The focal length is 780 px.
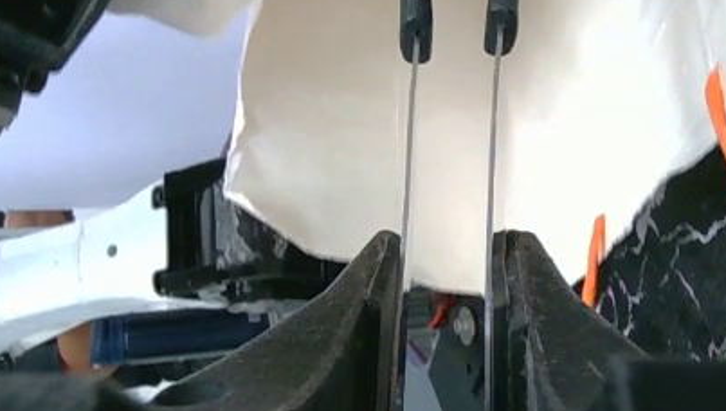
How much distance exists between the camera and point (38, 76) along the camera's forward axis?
0.223 m

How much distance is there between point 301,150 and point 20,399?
21.6 cm

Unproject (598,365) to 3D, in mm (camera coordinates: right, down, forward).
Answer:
(25, 17, 81)

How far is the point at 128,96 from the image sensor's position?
70.8 centimetres

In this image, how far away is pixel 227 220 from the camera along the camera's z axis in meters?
0.405

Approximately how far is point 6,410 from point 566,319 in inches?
2.80

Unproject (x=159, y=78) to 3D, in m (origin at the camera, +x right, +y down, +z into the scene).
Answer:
(-0.170, -0.109, 0.697)

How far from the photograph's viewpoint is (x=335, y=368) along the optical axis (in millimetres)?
87

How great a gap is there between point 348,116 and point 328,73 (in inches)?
0.61

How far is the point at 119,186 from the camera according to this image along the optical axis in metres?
0.792

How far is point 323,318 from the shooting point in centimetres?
10.2

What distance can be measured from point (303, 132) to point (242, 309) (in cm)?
20.4

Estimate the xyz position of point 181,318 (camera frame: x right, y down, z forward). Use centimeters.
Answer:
(-19.6, 12.3, 92.2)

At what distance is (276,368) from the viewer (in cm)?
8.5

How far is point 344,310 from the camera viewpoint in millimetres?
104

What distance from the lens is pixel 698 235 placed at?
256mm
